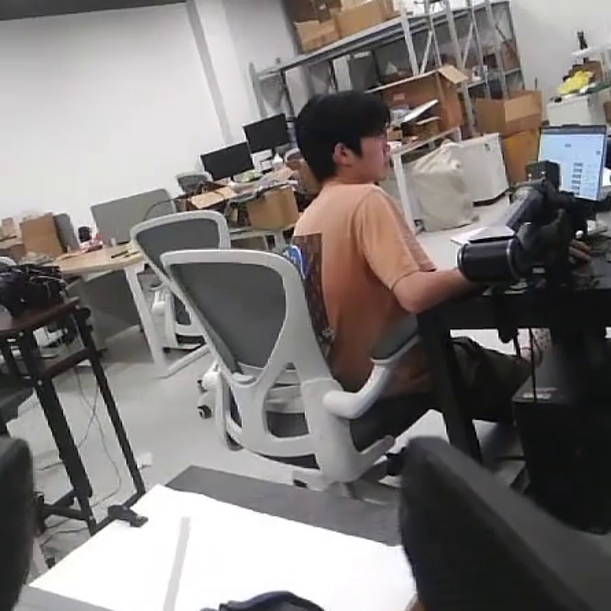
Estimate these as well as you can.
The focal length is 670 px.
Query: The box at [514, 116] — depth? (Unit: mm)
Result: 5629 mm
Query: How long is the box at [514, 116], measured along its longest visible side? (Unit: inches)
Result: 20.5 in
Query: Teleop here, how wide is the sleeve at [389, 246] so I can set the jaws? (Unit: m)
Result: 0.122 m
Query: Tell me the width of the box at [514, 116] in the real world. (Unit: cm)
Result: 28.8 cm
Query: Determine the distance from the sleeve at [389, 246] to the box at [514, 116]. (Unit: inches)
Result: 187.9 in
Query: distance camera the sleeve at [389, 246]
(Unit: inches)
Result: 60.8 in
